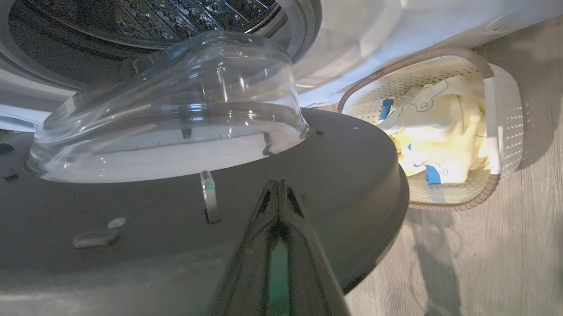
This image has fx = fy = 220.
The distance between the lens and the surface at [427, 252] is 46.0 cm.
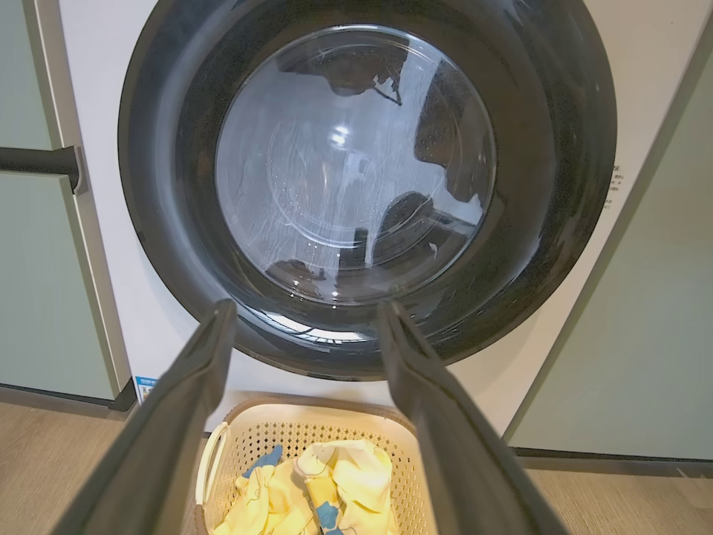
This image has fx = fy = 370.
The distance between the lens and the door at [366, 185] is 41.5 cm.
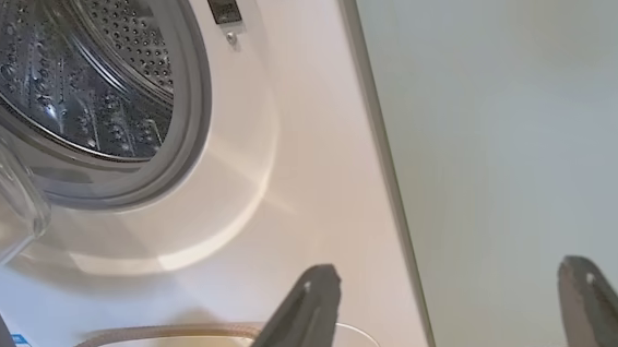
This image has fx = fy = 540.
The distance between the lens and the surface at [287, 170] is 50.0 cm.
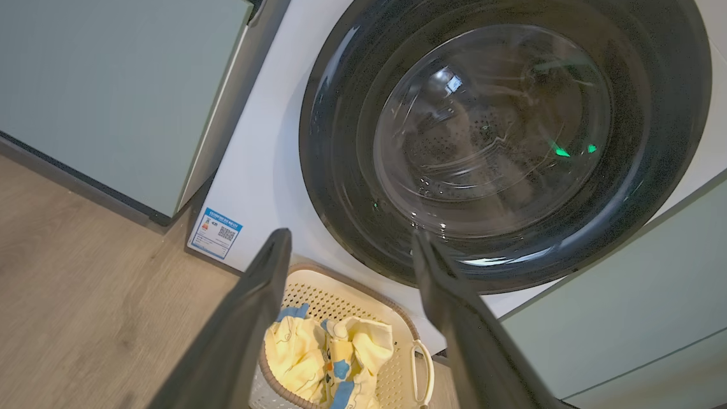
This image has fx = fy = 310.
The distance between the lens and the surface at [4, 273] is 43.3 cm.
